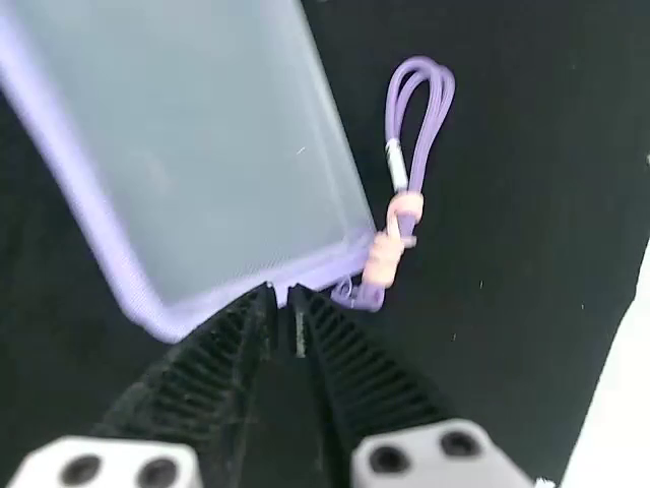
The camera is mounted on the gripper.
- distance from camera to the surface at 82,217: 8.3 inches
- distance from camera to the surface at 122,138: 8.3 inches
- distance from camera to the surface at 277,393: 10.3 inches
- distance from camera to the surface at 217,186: 9.0 inches
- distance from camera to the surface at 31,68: 7.6 inches
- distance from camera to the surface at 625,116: 12.4 inches
